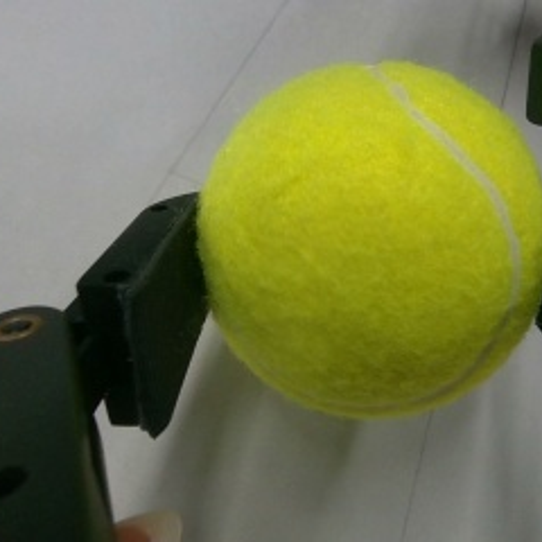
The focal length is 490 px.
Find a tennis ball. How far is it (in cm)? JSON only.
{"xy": [373, 220], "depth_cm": 6.1}
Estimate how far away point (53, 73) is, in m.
0.150
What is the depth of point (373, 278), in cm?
6.2
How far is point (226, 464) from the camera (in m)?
0.112
